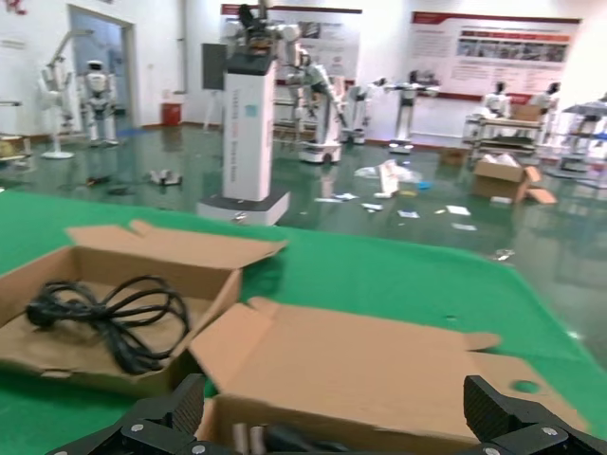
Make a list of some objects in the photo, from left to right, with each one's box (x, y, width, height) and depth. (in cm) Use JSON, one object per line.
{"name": "open cardboard box", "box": [0, 221, 285, 175], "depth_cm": 49.4}
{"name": "coiled black cable", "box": [26, 276, 164, 99], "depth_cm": 40.4}
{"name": "white humanoid robot", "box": [38, 29, 55, 130], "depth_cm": 501.7}
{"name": "white humanoid robot", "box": [79, 61, 40, 85], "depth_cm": 542.1}
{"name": "red box", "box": [161, 103, 21, 23], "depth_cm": 698.7}
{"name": "open cardboard box", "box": [190, 299, 394, 156], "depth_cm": 32.9}
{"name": "white mobile robot", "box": [197, 0, 105, 226], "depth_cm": 265.4}
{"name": "red white wall poster", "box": [221, 4, 141, 78], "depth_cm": 623.0}
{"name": "white humanoid robot", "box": [286, 50, 61, 113], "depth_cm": 531.0}
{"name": "white humanoid robot", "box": [347, 78, 40, 67], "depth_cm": 633.3}
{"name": "white plastic bag", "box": [354, 160, 68, 23], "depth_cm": 515.5}
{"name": "white humanoid robot", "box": [384, 71, 55, 84], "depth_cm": 620.9}
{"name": "red white wall poster", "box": [409, 11, 171, 89], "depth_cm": 601.8}
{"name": "open cardboard box", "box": [471, 160, 86, 44], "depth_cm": 440.7}
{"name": "white humanoid robot", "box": [479, 82, 32, 55], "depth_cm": 569.9}
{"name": "white humanoid robot", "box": [529, 82, 32, 63], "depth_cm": 544.2}

